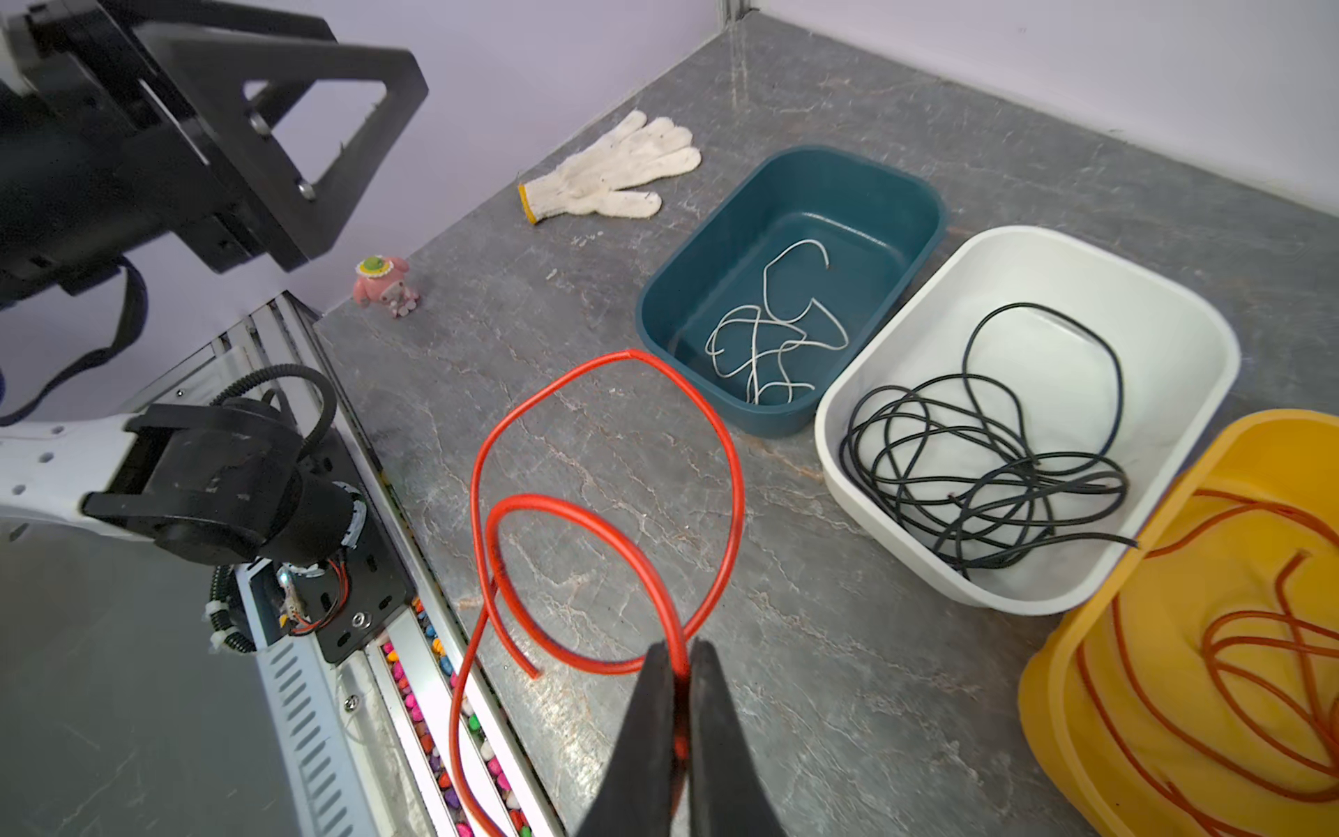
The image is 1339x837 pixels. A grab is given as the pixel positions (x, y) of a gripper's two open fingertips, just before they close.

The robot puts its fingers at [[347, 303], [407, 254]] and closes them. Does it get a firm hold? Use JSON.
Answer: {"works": false, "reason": "slips"}

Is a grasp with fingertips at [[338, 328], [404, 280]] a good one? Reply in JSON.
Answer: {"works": false, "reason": "finger_hits_object"}

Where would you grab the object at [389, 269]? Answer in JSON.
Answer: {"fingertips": [[357, 314], [421, 265]]}

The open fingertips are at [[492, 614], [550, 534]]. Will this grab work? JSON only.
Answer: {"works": true}

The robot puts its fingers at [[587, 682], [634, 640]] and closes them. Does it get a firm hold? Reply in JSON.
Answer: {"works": false, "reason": "slips"}

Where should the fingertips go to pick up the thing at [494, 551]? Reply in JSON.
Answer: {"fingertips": [[489, 654], [553, 550]]}

